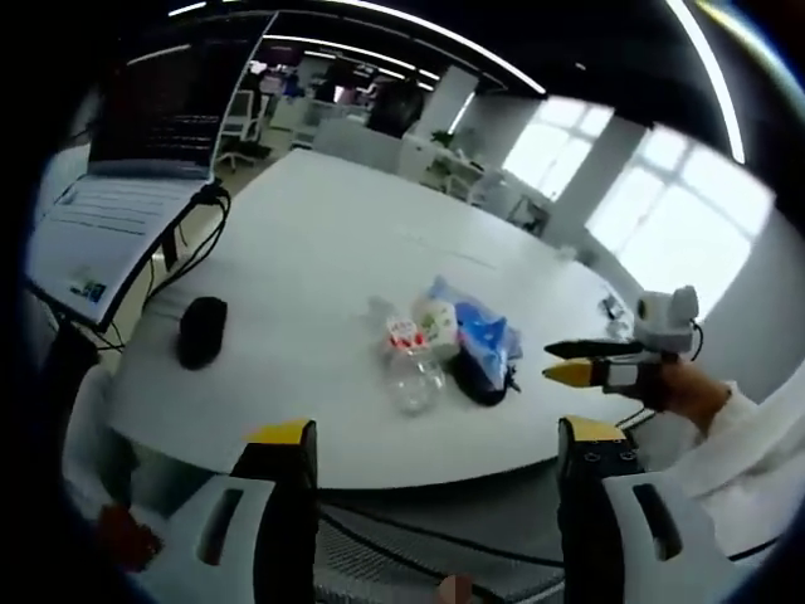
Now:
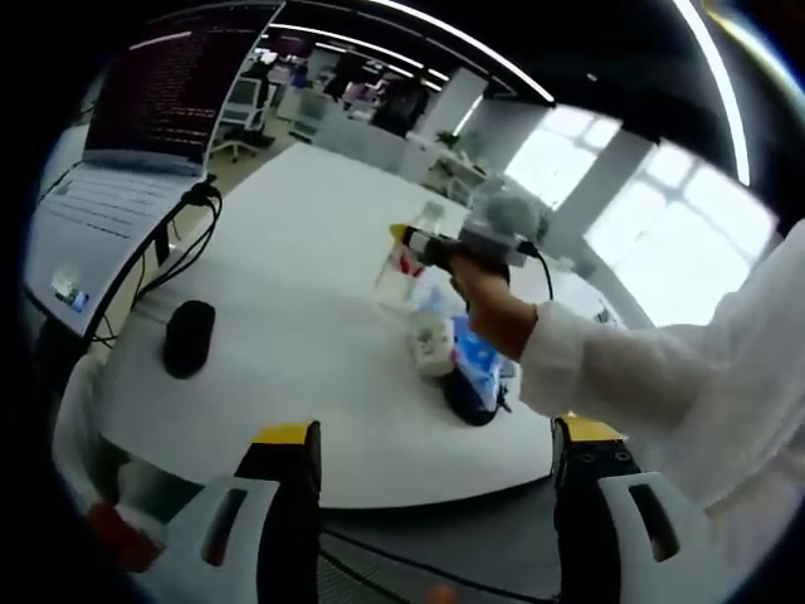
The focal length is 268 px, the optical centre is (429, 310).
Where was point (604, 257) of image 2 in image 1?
[606, 244]
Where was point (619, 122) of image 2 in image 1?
[612, 109]
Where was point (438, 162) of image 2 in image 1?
[435, 161]
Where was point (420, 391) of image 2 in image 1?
[427, 376]
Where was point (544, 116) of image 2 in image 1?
[537, 108]
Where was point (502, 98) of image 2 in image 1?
[494, 94]
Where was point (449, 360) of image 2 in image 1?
[455, 342]
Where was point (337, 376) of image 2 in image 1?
[346, 363]
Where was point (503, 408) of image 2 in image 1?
[512, 388]
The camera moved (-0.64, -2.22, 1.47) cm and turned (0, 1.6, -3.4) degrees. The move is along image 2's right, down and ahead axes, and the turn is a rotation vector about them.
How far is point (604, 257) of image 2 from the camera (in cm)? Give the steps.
Same point in image 1: (606, 244)
Lens distortion: too large to triangulate
Depth ≈ 242.3 cm
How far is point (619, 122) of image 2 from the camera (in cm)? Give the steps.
Same point in image 1: (612, 109)
Lens distortion: too large to triangulate
Depth ≈ 219.1 cm
